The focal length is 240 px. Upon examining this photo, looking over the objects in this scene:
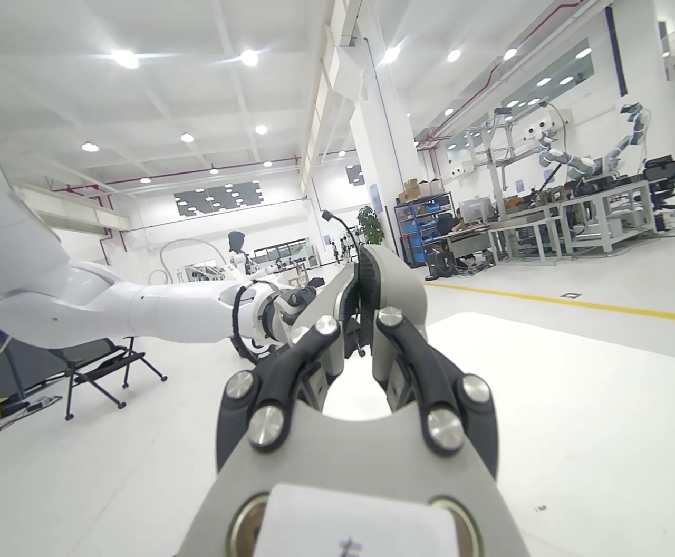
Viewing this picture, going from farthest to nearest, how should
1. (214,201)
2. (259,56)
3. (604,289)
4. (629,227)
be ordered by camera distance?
1. (214,201)
2. (259,56)
3. (629,227)
4. (604,289)

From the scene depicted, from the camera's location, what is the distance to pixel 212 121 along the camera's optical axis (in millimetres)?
5185

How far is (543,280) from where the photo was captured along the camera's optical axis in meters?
2.66

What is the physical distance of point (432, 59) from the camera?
4.74m

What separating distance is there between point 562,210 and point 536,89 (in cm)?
389.4

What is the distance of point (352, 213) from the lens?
22.751 ft

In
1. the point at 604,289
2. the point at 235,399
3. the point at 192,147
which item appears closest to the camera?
the point at 235,399

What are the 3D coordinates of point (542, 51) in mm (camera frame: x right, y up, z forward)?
(3797, 4290, 4829)

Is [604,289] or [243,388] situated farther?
[604,289]

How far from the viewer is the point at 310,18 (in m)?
3.83

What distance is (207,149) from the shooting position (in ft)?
19.43

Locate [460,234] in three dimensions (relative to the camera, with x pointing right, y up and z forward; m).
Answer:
(1.754, 0.449, 4.015)

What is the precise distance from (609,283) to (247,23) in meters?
5.79

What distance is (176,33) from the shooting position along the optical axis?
350.2 centimetres

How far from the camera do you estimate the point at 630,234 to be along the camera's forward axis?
2.93 m

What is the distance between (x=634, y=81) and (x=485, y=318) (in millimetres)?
6347

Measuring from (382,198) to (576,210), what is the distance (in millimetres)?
2884

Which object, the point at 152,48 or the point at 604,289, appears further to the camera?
the point at 152,48

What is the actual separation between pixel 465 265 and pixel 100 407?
503.2cm

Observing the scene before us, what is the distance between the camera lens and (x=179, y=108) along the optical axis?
466.9 cm

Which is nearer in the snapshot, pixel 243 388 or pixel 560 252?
pixel 243 388

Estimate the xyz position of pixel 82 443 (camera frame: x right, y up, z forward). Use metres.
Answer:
(-2.254, -1.496, 1.904)

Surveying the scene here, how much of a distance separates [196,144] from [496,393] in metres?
7.36
